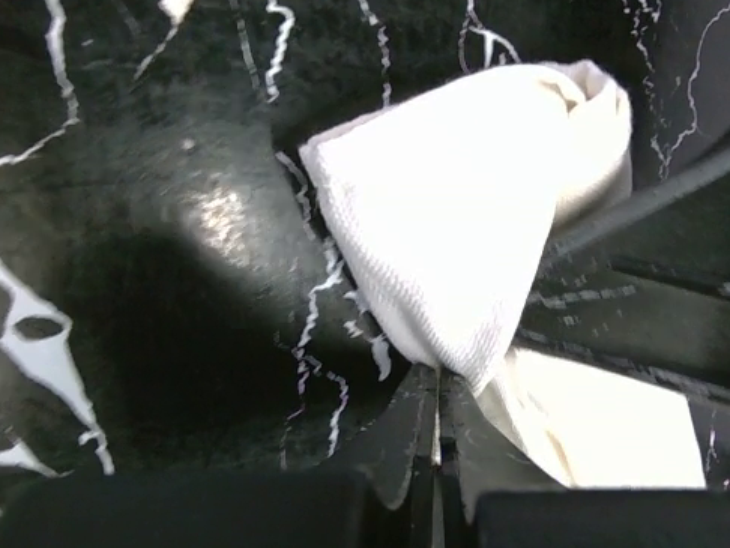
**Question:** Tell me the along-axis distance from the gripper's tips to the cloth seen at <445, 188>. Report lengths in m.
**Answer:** Roughly 0.02 m

